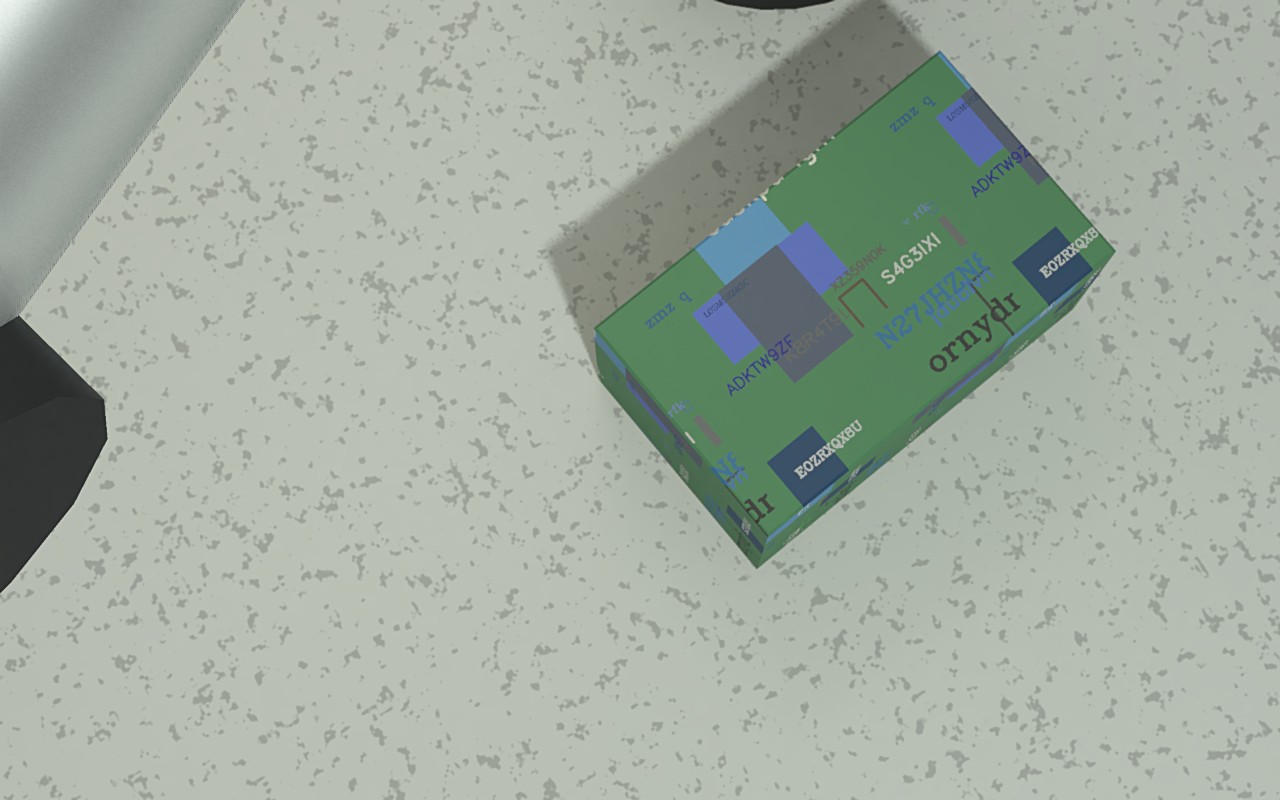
distance camera to the box at (848, 308) - 68.0 centimeters
distance camera to the spot at pixel (34, 775) - 73.2 centimeters
distance camera to the spot at pixel (926, 15) - 77.0 centimeters
distance camera to the spot at pixel (1068, 354) - 75.2 centimeters
distance camera to the spot at pixel (982, 782) - 73.1 centimeters
distance camera to the spot at pixel (133, 417) - 75.0 centimeters
